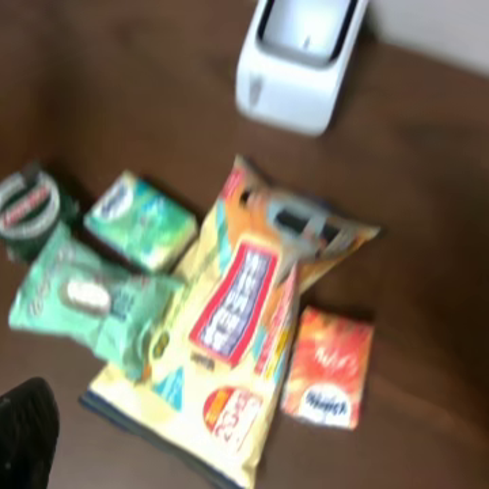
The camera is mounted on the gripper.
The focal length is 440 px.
> Right or left: which way to slide the gripper toward the white barcode scanner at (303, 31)?
1. left 2. right
2
> In this wrist-cam shot, is the orange pack at (323, 386) on the left or the right side of the fingers?
1. right 2. left
1
> Work out how far the gripper fingertips are from the pale teal wipes pouch at (95, 304).
1. 136.4 cm 2. 24.7 cm 3. 43.7 cm 4. 77.2 cm
2
> how far from the yellow snack bag at (200, 406) are the gripper tips right now
1. 21.6 cm 2. 67.9 cm 3. 46.3 cm 4. 31.6 cm
1
> Report the depth value at the white barcode scanner.
1. 37.2 cm 2. 19.6 cm
1
> wrist cam says up or down from the gripper axis for the white barcode scanner?
1. down 2. up
2
